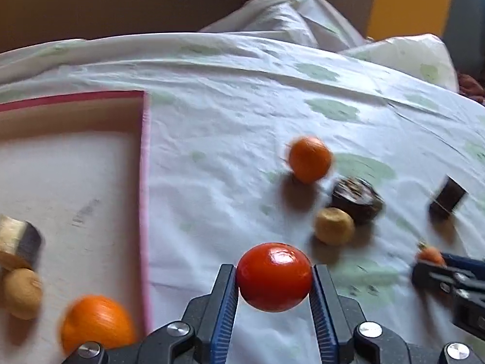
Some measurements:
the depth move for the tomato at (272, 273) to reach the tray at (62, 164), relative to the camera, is farther
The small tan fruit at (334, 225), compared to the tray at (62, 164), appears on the right side in the image.
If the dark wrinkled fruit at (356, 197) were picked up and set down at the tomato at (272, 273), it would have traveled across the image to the left.
